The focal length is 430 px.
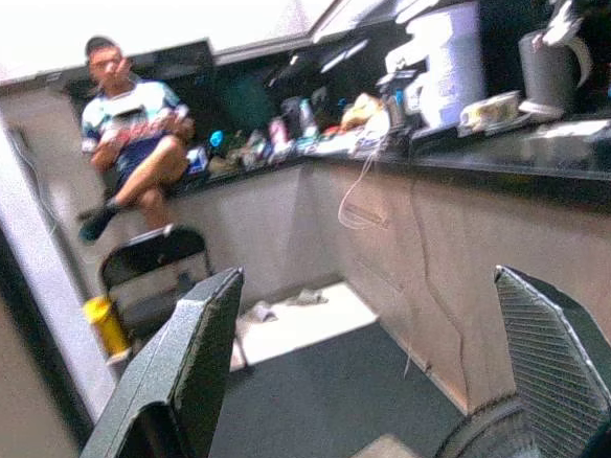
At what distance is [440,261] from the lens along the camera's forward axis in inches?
43.28

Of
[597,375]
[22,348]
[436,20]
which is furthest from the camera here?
[436,20]

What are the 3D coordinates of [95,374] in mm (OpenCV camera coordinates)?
(-511, 356, 1061)

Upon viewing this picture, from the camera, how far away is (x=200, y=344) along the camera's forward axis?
0.267ft

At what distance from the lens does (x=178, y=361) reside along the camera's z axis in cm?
7.6

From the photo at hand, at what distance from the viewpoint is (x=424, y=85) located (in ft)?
5.061

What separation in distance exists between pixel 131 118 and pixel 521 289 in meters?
1.926

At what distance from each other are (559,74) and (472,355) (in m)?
0.735

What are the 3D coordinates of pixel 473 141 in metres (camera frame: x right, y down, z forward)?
(0.442, -0.230, 1.118)

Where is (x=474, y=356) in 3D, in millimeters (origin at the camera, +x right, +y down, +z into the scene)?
(424, 319, 1066)

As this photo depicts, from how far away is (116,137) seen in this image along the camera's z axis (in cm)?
178.2

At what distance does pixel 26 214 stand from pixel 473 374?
3.750 ft

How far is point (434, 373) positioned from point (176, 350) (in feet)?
4.683

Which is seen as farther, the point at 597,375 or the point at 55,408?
the point at 55,408

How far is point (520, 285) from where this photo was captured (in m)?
0.093

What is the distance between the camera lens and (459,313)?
3.526 feet

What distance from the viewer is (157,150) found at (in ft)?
5.275

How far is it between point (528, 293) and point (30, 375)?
1047 mm

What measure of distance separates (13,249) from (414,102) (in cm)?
132.8

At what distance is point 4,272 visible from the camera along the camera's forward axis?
873 mm

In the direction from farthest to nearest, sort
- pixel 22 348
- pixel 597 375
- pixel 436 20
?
pixel 436 20 > pixel 22 348 > pixel 597 375

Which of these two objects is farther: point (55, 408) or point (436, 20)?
point (436, 20)
